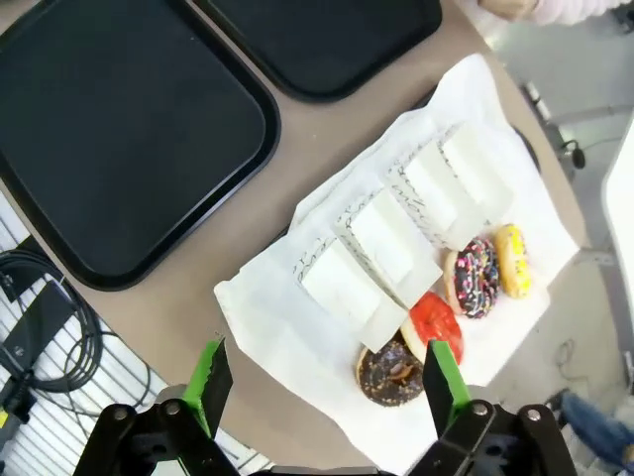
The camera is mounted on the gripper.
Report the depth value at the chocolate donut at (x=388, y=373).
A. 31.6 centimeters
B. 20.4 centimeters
A
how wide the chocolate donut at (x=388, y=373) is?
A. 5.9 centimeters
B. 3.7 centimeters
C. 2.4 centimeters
A
